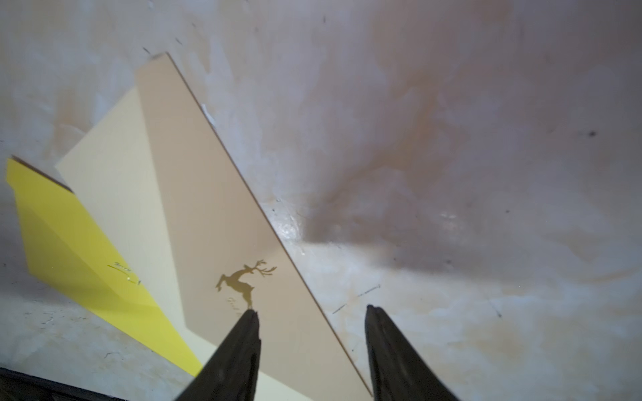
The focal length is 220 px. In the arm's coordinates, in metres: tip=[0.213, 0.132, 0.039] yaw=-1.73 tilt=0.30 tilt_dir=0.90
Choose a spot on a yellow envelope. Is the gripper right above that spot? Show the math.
Yellow envelope: pixel (74, 259)
Going straight down, the gripper lands at: (330, 272)
Error right in the picture ≈ -0.207 m
Error up in the picture ≈ -0.028 m (measured in the arm's xy plane; from this camera angle, the point appears above the landing spot)
Picture right, in the arm's axes = (cos(yaw), sin(yaw)) = (cos(-1.73), sin(-1.73)) = (-0.159, -0.987)
Picture up, in the arm's axes = (-sin(yaw), cos(yaw)) = (0.987, -0.159)
Move = error right × picture right + error up × picture up = -0.207 × (-0.159, -0.987) + (-0.028) × (0.987, -0.159) = (0.005, 0.209) m
Goal = tip + move = (0.213, 0.132) + (0.005, 0.209) = (0.218, 0.341) m
Distance to move = √(0.005² + 0.209²) = 0.209 m
Lined up (within 0.02 m)? 0.209 ≥ 0.02, so no
